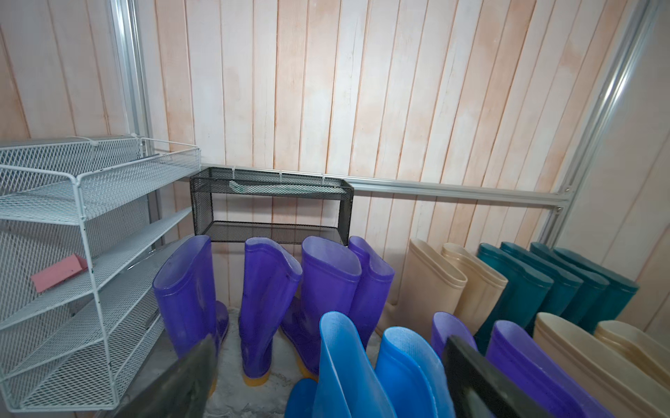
Along the approach vector, what's the offset from the TCP to the purple rain boot @ x=273, y=272, in mm? A rough figure will do. Answer: 300 mm from the fingertips.
distance left right from fingers to the purple rain boot @ x=273, y=272, in mm? A rough figure will do. Answer: 109 mm to the left, approximately.
Tell me the distance between the camera and the glossy purple rubber boot @ x=371, y=295. Give it in mm. A rough figure will do. Answer: Around 426 mm.
left shift needed to align gripper with the glossy purple rubber boot @ x=371, y=295? Answer: no
